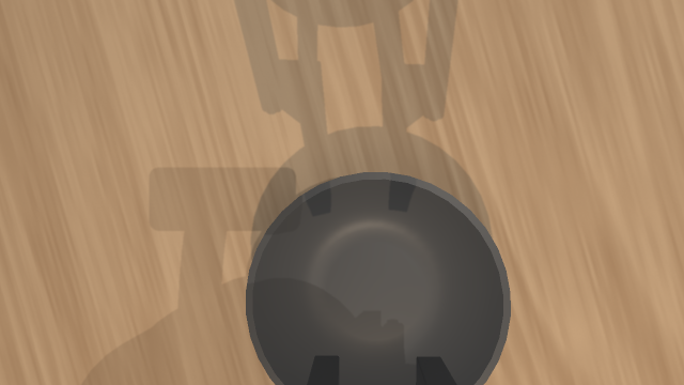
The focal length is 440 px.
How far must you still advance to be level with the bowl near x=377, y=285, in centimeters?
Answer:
7.1 centimeters
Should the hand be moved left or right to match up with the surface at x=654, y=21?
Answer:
right
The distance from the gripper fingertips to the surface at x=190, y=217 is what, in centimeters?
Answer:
12.3 centimeters
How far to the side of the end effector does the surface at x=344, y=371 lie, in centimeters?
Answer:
1.0 centimeters to the left
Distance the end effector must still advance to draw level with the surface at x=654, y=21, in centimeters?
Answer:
7.6 centimeters
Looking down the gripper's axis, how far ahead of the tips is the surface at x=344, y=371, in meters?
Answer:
0.064 meters
